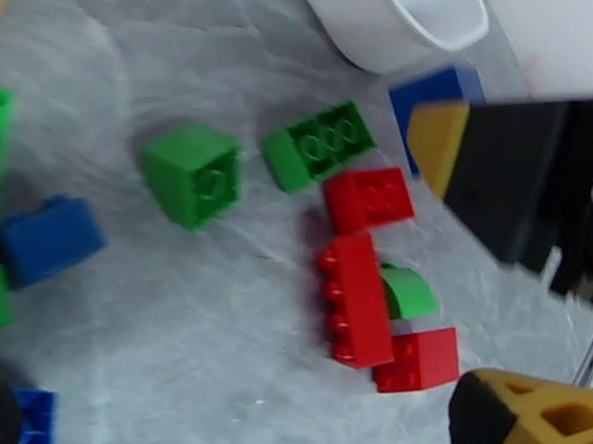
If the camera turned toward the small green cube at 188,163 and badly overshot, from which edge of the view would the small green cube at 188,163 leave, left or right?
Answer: right
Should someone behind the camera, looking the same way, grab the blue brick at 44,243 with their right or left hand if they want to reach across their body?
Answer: right
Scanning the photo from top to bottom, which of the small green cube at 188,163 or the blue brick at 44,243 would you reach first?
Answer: the small green cube
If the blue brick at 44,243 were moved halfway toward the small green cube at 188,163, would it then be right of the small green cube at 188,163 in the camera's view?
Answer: no
